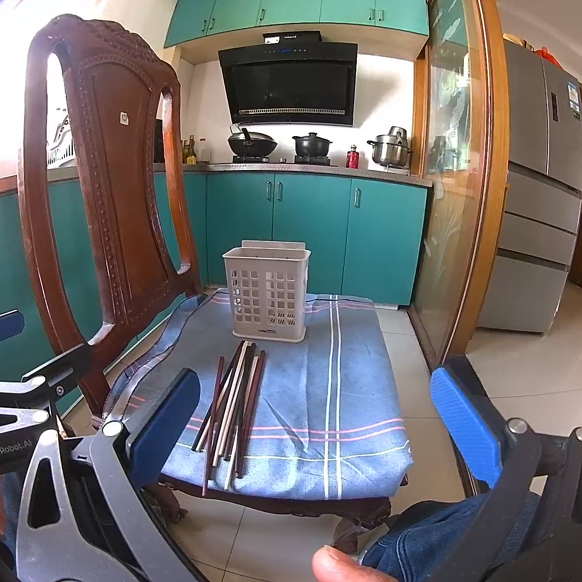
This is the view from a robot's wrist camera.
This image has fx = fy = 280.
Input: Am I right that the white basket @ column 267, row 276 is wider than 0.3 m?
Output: no
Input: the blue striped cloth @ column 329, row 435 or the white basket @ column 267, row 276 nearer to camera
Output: the blue striped cloth
